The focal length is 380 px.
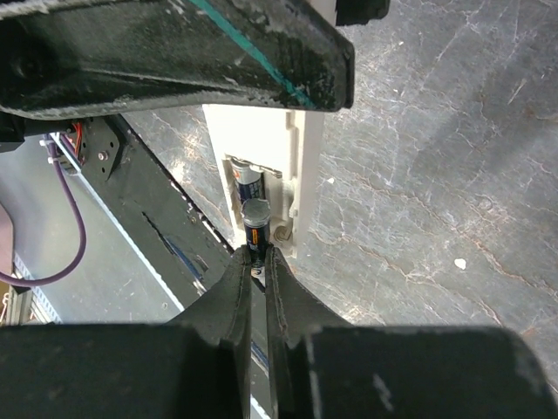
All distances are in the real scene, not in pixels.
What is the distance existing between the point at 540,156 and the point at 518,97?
0.107 feet

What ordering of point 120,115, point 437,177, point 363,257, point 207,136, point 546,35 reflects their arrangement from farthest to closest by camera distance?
point 120,115 → point 207,136 → point 363,257 → point 437,177 → point 546,35

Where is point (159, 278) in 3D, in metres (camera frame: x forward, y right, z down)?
(0.433, -0.139, 0.081)

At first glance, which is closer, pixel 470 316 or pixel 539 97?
pixel 539 97

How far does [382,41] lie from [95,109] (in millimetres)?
188

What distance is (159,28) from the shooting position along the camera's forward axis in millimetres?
70

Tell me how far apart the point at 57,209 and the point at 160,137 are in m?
0.282

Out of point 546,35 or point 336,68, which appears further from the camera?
point 546,35

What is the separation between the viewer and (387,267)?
0.875 feet

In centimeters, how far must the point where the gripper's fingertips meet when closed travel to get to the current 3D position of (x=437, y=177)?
13.5

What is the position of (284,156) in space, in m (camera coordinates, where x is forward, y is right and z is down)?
(0.103, 0.001, -0.014)

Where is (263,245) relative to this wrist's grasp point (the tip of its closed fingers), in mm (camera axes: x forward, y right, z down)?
(-14, 2, -5)

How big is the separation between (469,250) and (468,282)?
22 mm

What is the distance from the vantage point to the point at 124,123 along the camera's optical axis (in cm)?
38.4

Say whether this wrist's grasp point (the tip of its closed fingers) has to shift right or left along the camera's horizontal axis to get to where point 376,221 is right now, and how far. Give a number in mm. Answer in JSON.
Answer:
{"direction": "right", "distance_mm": 74}

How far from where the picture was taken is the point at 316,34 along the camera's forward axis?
0.063 meters

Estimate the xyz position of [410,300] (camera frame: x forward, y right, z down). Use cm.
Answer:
(26.5, 9.1, 6.3)

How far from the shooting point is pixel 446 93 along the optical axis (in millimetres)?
212

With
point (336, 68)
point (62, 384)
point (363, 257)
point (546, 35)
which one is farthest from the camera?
point (363, 257)

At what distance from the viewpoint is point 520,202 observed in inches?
8.25

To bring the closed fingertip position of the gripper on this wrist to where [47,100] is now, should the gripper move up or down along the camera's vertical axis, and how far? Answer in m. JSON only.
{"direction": "up", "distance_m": 0.043}

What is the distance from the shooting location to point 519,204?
0.210 meters

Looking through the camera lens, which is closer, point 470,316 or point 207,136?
point 470,316

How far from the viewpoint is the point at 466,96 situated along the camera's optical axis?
20.8 centimetres

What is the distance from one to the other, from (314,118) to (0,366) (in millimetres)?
81

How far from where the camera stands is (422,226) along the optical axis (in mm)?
244

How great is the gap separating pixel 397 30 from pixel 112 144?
1.004 feet
